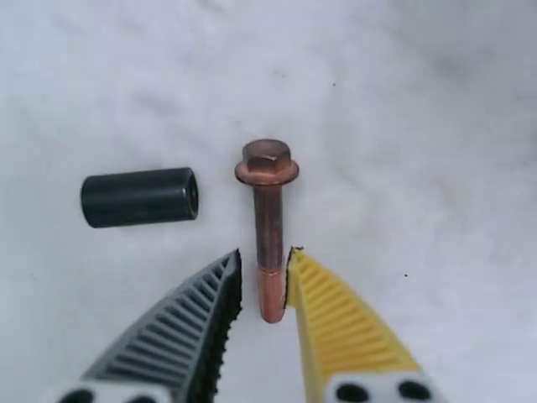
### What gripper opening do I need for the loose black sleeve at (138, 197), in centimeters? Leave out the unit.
1.8

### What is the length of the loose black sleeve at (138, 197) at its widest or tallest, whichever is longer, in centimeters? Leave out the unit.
3.8

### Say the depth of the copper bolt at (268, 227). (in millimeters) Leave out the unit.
127

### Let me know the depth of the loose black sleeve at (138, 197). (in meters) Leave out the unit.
0.124

